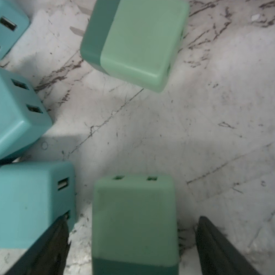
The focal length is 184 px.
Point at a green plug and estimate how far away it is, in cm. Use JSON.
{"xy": [135, 193], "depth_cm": 8.3}
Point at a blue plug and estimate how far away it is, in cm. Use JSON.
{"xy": [24, 204], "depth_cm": 9.5}
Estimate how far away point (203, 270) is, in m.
0.090
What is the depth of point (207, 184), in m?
0.101
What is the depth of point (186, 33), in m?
0.107
